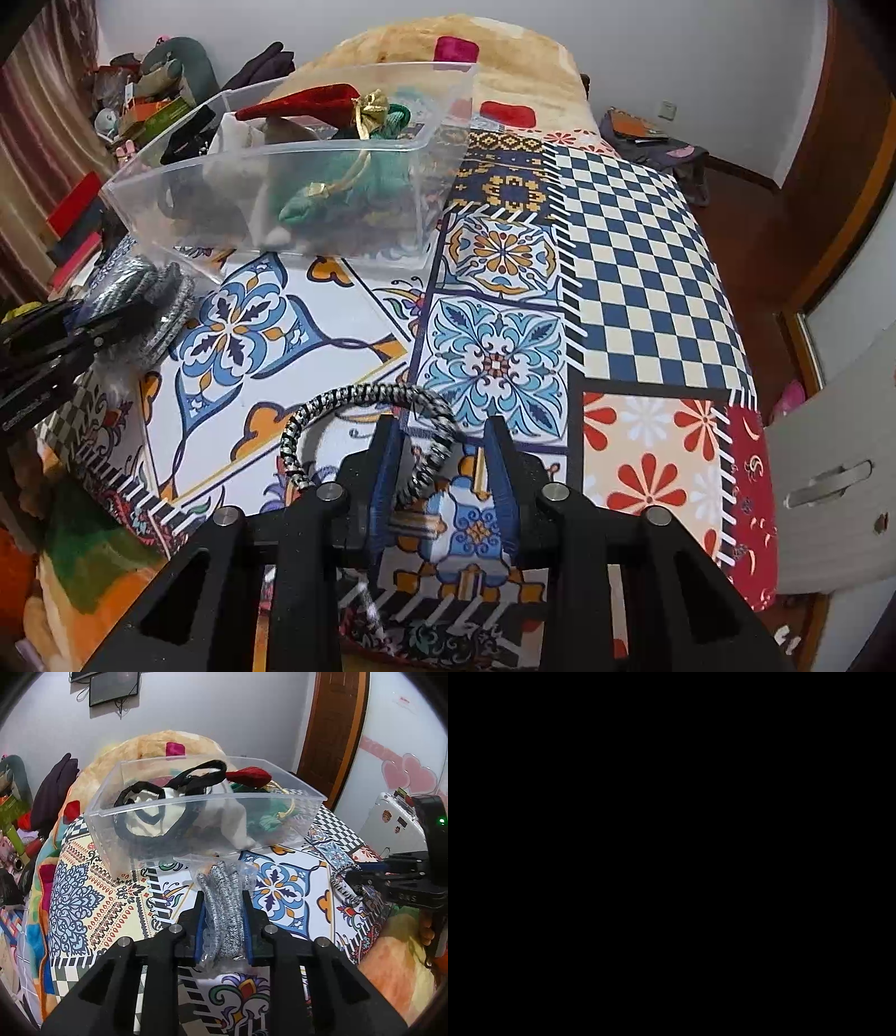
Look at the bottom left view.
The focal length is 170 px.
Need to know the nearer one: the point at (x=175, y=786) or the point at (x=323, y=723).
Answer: The point at (x=175, y=786).
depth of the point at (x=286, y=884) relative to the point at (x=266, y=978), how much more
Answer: Roughly 0.070 metres.
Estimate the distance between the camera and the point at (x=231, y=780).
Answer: Roughly 0.174 metres.
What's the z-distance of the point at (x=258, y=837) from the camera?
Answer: Roughly 0.190 metres.
